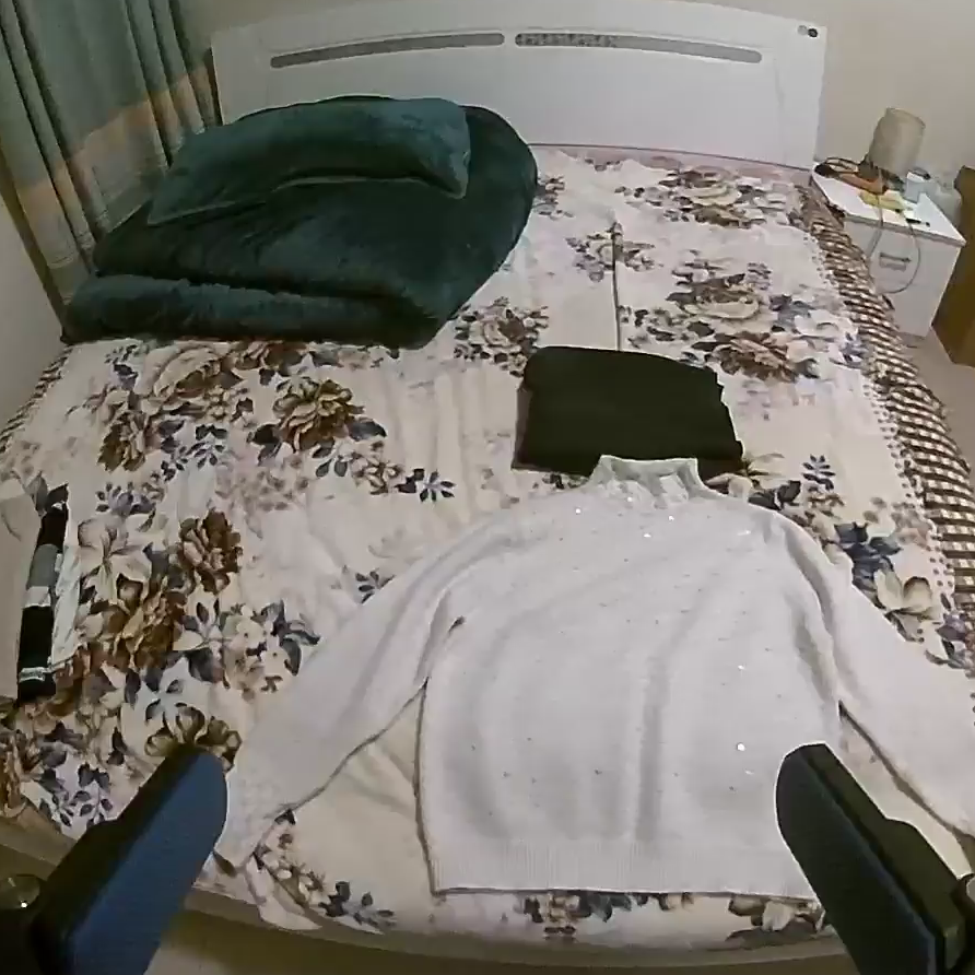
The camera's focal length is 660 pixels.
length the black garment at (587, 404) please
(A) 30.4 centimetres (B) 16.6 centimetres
(A)
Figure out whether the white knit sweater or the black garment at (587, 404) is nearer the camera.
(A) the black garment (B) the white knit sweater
(B)
